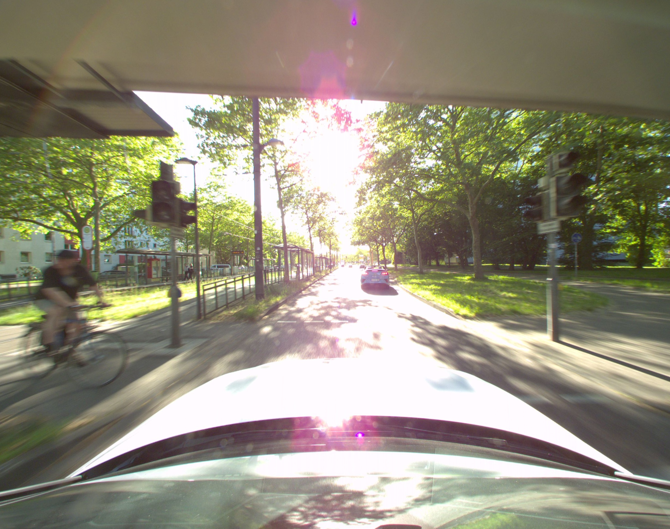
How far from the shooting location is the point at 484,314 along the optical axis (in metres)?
7.04

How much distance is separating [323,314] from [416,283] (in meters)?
9.89

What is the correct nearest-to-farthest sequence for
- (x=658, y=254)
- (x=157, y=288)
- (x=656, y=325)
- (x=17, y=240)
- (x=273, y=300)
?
(x=656, y=325) < (x=273, y=300) < (x=157, y=288) < (x=658, y=254) < (x=17, y=240)

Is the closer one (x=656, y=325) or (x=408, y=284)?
(x=656, y=325)

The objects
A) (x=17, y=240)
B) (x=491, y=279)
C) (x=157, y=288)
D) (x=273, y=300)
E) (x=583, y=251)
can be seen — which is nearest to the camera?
(x=273, y=300)

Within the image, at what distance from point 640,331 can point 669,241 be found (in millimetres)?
25537

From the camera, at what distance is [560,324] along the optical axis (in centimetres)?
588

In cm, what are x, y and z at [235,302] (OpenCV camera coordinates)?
(-383, 143, 921)

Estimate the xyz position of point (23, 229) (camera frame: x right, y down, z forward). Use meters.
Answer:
(-33.23, -3.49, 26.31)

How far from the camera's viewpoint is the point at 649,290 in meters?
10.0

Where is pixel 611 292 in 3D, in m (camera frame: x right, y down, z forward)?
(10.99, 1.16, 10.12)

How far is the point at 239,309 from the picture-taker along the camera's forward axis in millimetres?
7339

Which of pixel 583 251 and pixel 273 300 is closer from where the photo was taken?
pixel 273 300

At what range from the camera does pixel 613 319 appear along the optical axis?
6093 mm

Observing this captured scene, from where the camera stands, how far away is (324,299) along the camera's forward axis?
1091 cm

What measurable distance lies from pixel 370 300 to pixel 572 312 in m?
6.24

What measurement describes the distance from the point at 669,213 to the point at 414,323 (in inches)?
1117

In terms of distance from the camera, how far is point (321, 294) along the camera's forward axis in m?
12.8

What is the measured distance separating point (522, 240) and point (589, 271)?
6.75 metres

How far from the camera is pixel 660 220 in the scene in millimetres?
20422

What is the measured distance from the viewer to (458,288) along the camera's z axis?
39.1ft

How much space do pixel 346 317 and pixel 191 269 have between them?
20.7 m

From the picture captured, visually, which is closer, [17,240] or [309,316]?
[309,316]
